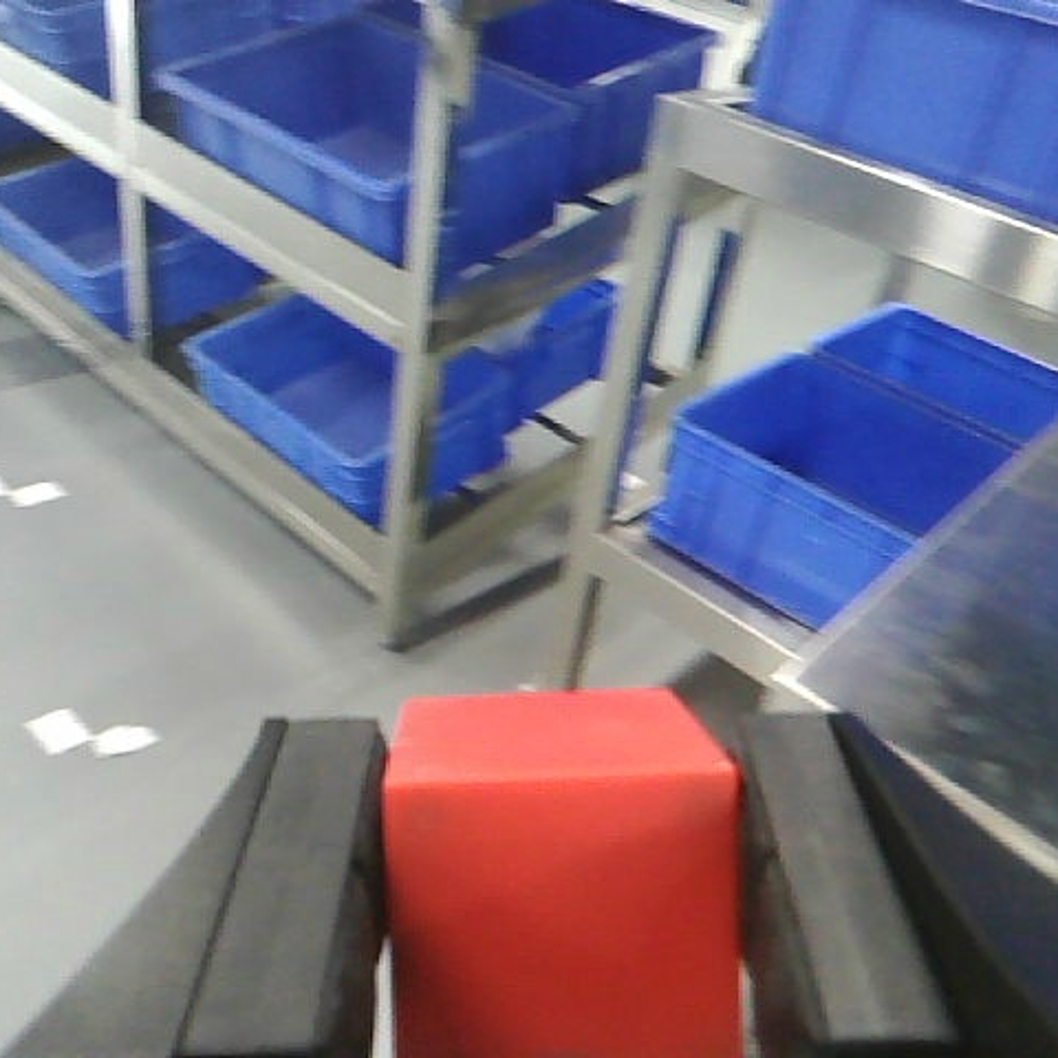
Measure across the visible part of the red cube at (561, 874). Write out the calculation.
Actual size ≈ 3.3 cm
Endpoints: (389, 876), (737, 873)
Apparent size = √((737 - 389)² + (876 - 873)²) = 348 px
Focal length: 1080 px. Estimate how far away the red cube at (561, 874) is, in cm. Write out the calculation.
Distance = focal length · actual size / apparent size = 1080 · 3.3 / 348 = 10.2 cm
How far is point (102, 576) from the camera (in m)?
1.639
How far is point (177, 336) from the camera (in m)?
1.894
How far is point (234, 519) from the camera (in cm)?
180.9
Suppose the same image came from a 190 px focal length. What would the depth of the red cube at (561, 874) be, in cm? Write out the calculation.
Distance = focal length · actual size / apparent size = 190 · 3.3 / 348 = 1.8 cm
